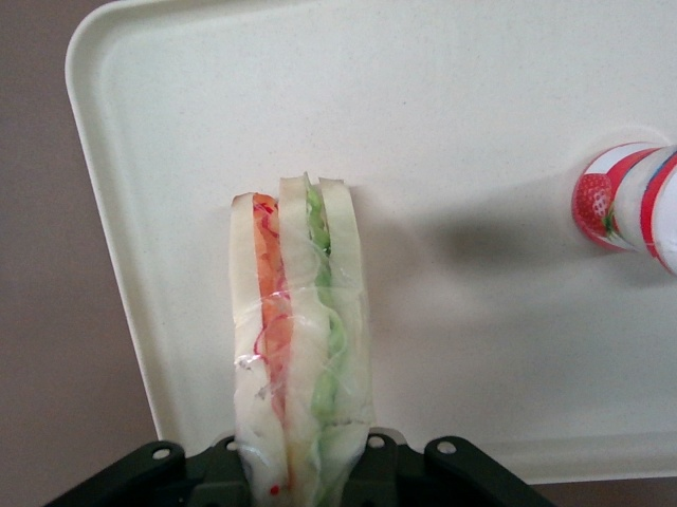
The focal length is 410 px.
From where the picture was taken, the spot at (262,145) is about 20 centimetres away.
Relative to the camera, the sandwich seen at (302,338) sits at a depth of 12 centimetres.
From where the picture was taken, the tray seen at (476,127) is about 19 centimetres away.
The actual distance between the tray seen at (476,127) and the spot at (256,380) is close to 15 centimetres.
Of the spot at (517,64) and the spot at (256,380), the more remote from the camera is the spot at (517,64).
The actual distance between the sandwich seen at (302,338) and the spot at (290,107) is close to 12 centimetres.
